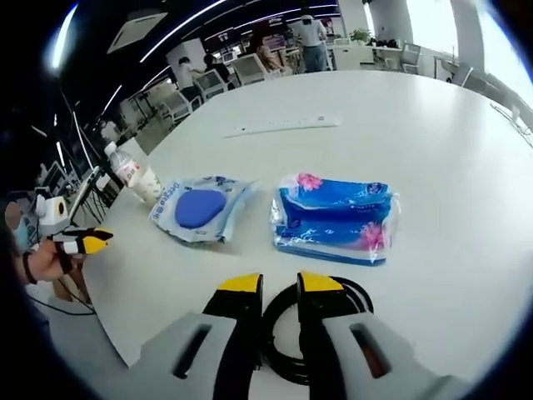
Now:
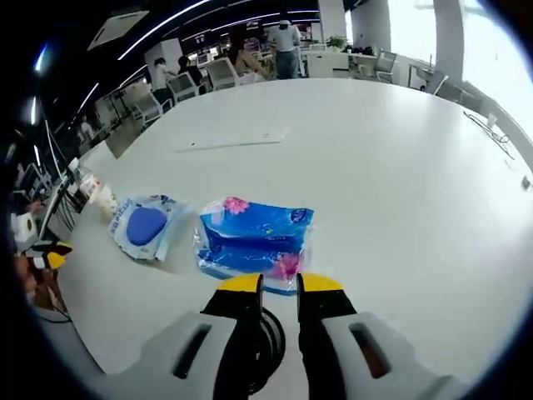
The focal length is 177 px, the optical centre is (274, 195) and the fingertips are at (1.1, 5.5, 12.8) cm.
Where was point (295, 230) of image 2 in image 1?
[382, 197]
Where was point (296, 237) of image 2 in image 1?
[383, 204]
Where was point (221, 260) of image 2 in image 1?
[306, 234]
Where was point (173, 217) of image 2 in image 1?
[239, 196]
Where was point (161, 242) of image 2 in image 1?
[227, 220]
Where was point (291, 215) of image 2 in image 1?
[367, 189]
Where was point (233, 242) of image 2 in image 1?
[316, 216]
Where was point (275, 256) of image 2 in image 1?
[360, 227]
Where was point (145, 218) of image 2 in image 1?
[198, 200]
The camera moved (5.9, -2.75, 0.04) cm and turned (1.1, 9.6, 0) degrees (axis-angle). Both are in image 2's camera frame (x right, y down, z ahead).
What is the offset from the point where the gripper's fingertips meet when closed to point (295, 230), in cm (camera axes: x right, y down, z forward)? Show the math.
Same point in image 1: (382, 197)
Lens distortion: too large to triangulate
Depth ≈ 17.0 cm
Right of the camera = (x − centre x) × depth ÷ focal length = (295 − 274) × 17.0 ÷ 177 = 2.0 cm
Down from the camera = (y − centre y) × depth ÷ focal length = (230 − 195) × 17.0 ÷ 177 = 3.4 cm
From the fingertips = (right, down, depth) − fingertips = (2.0, 3.4, 17.0) − (1.1, 5.5, 12.8) = (0.9, -2.1, 4.2) cm
Between the fingers? no
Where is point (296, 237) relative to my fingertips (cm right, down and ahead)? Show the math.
Same point in image 1: (383, 204)
Lens distortion: too large to triangulate
Depth ≈ 16.7 cm
Right of the camera = (x − centre x) × depth ÷ focal length = (296 − 274) × 16.7 ÷ 177 = 2.1 cm
Down from the camera = (y − centre y) × depth ÷ focal length = (237 − 195) × 16.7 ÷ 177 = 4.0 cm
From the fingertips = (right, down, depth) − fingertips = (2.1, 4.0, 16.7) − (1.1, 5.5, 12.8) = (1.0, -1.5, 3.9) cm
Between the fingers? no
